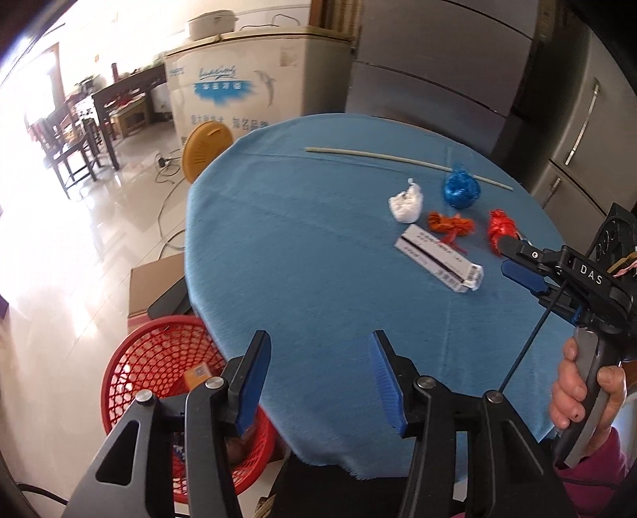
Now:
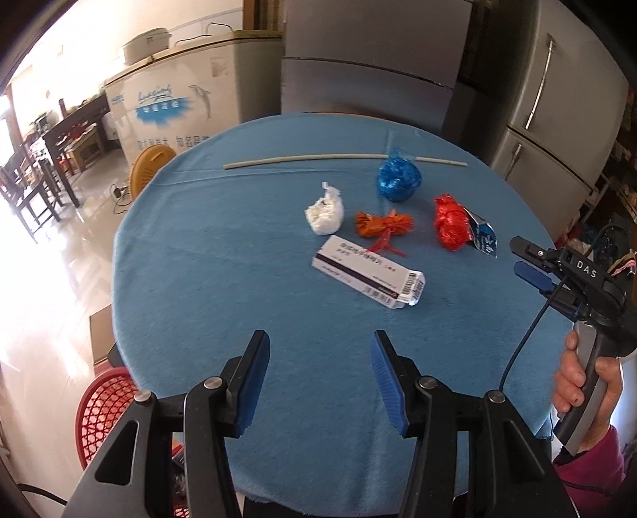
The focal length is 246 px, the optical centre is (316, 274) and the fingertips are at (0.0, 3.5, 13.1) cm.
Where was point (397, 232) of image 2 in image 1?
[461, 233]
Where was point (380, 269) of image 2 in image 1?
[450, 258]
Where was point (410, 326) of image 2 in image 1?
[469, 309]
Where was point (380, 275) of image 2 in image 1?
[450, 262]
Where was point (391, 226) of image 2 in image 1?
[458, 226]
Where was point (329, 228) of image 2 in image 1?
[410, 218]
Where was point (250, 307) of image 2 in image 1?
[341, 270]
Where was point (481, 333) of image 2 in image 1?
[519, 327]
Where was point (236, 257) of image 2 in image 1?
[325, 226]
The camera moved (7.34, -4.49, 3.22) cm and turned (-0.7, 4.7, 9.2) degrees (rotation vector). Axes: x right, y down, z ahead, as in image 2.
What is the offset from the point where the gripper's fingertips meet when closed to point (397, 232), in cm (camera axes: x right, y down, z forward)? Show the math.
Match in image 1: (461, 233)
Lens distortion: too large to triangulate
Depth by eye ~ 31.7 cm
Right of the camera ~ 11.0 cm
Down from the camera ~ -5.6 cm
Offset = (right, down, depth) - fingertips = (11.0, -5.6, 31.7) - (0.0, 3.5, 13.1) = (11.0, -9.1, 18.6) cm
Between the fingers? no
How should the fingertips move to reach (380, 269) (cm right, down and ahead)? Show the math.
Match in image 1: (450, 258)
Lens distortion: too large to triangulate
Depth by eye ~ 26.8 cm
Right of the camera = (x - centre x) * depth / focal length = (380 - 316) * 26.8 / 246 = 7.0 cm
Down from the camera = (y - centre y) * depth / focal length = (269 - 274) * 26.8 / 246 = -0.5 cm
Offset = (right, down, depth) - fingertips = (7.0, -0.5, 26.8) - (0.0, 3.5, 13.1) = (7.0, -4.0, 13.7) cm
Between the fingers? no
